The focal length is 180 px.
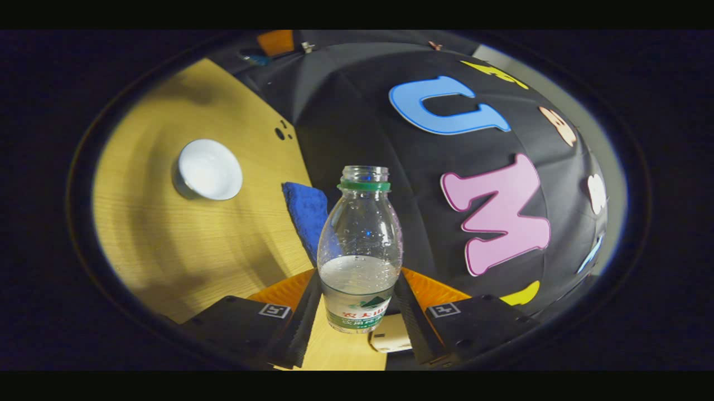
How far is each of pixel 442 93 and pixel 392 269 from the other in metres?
0.635

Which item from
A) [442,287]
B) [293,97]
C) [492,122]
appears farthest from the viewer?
[293,97]

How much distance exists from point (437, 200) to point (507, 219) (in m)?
0.225

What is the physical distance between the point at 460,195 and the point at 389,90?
0.477 meters

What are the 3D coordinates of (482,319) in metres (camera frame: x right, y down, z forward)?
(0.061, 0.055, 0.056)

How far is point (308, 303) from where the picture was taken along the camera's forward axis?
3.77 inches

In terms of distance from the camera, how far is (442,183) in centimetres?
44.4

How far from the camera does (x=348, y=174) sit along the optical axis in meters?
0.110

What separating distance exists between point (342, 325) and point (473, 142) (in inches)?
22.57

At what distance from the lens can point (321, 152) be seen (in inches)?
23.37

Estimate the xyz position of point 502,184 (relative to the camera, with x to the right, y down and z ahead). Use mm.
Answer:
(419, -106, 378)

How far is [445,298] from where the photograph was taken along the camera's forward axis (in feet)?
0.297

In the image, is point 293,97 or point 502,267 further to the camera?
point 293,97

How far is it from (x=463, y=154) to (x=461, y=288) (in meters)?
0.430

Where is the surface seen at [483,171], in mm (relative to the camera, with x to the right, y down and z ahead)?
(359, -146, 398)

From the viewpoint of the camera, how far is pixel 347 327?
0.128 m

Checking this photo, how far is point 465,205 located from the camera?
0.421m

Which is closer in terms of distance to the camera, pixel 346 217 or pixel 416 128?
pixel 346 217

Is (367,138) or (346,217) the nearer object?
(346,217)

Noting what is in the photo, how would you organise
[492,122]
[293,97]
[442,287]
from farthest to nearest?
[293,97]
[492,122]
[442,287]

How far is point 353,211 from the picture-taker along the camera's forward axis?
112 mm

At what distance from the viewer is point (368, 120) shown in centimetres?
52.7

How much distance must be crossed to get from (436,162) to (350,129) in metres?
0.306
